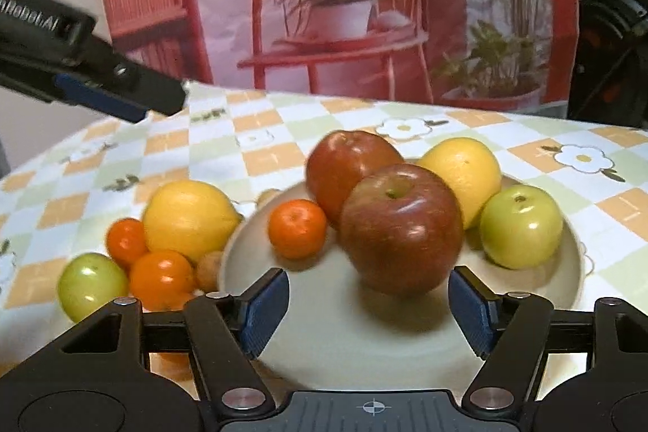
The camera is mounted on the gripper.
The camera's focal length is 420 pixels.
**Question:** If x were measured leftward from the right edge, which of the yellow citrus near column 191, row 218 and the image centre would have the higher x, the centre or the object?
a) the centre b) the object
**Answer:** b)

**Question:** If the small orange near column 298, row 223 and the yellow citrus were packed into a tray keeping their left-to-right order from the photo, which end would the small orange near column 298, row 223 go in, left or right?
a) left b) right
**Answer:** b)

